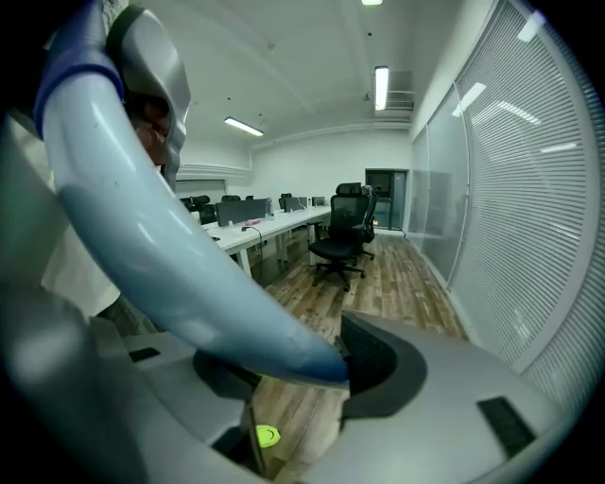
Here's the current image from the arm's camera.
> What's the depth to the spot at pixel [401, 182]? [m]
3.615 m.
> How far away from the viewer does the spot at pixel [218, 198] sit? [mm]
4489 mm.
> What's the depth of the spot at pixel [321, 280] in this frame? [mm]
1849 mm.
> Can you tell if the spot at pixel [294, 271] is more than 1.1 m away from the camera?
Yes.
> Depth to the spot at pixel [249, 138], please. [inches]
162.8 in.
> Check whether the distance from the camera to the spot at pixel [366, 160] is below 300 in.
Yes.
